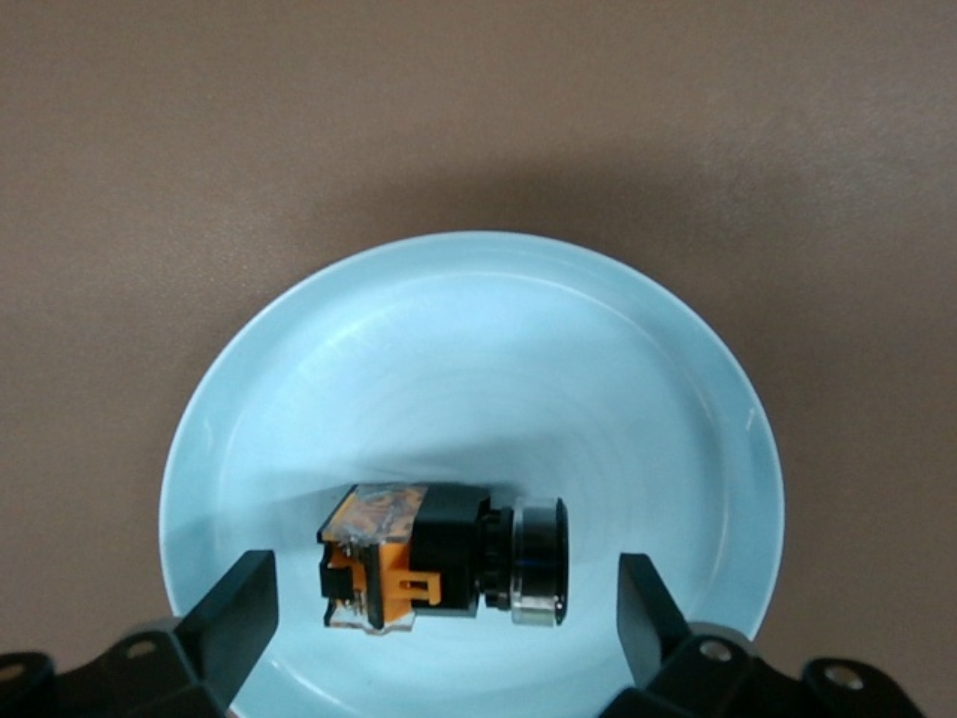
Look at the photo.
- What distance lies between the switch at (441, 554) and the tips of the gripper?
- Approx. 0.7in.
